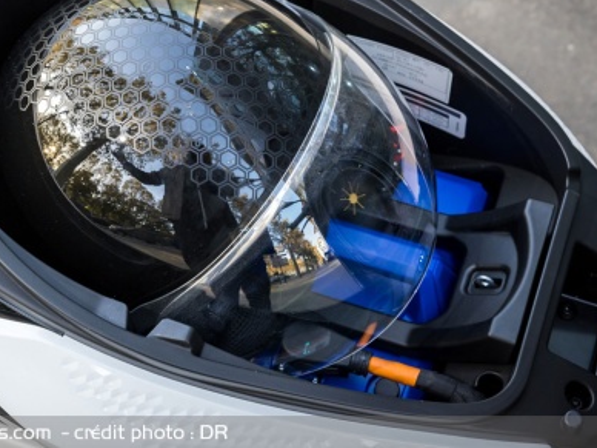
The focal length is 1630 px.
Length of the white sticker label at pixel x=410, y=70 (longest side)? Tell me briefly. Answer: Along its longest axis, the white sticker label at pixel x=410, y=70 measures 0.08 m.
